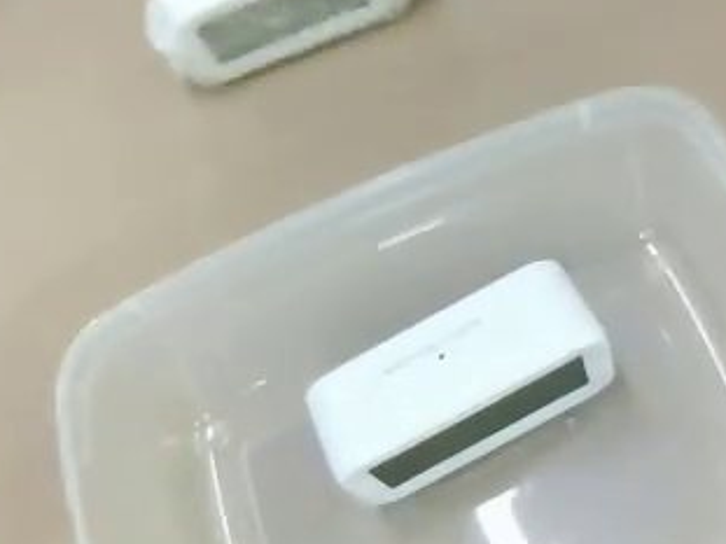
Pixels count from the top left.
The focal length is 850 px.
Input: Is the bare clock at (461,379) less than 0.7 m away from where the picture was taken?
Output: Yes
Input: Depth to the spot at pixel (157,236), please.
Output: Approximately 54.2 cm
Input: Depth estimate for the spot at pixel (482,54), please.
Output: Approximately 52.1 cm
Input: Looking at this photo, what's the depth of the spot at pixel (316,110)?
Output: Approximately 54.3 cm
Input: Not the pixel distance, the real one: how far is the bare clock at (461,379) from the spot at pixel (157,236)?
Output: Approximately 26.4 cm
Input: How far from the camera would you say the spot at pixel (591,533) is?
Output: Approximately 37.9 cm
